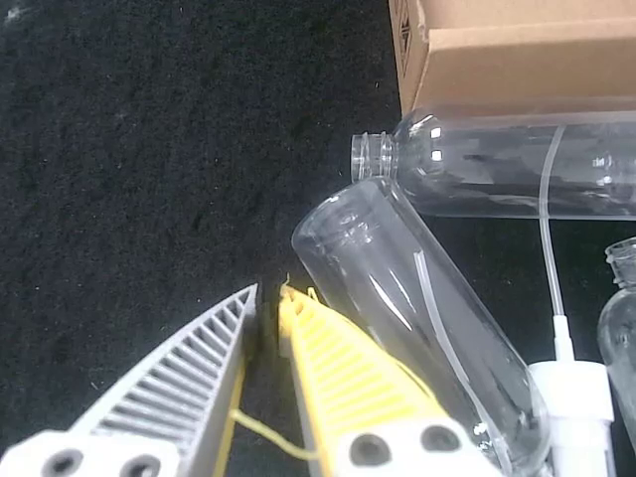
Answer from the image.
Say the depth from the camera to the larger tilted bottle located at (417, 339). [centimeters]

About 13.4 cm.

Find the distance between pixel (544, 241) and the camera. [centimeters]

It's 17.1 cm away.

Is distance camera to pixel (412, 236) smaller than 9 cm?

no

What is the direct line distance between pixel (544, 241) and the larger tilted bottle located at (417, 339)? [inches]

About 2.9 in.

